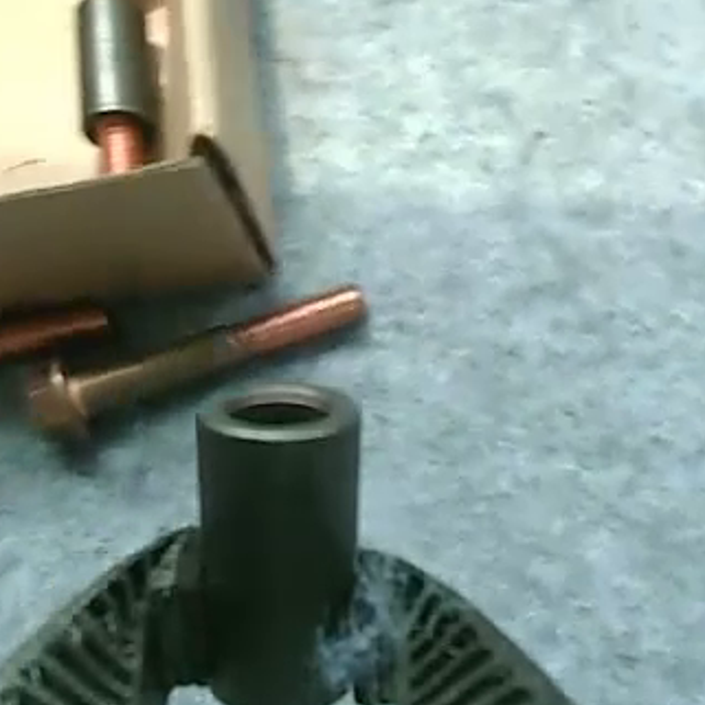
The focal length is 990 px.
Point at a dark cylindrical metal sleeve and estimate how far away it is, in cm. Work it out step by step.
Pixel: (277, 449)
Edge pixels: (200, 552), (354, 552)
Apparent size = 354 - 200 = 154 px
Real size: about 1.7 cm
Depth = focal length * real size / apparent size = 990 * 1.7 / 154 = 10.9 cm
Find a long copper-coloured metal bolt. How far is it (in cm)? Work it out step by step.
Pixel: (66, 400)
Edge pixels: (32, 414), (345, 285)
Apparent size = sqrt((345 - 32)^2 + (414 - 285)^2) = 339 px
Real size: about 7.1 cm
Depth = focal length * real size / apparent size = 990 * 7.1 / 339 = 20.7 cm
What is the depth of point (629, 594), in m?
0.19
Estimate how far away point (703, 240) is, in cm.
21.1
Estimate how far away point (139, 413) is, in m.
0.22
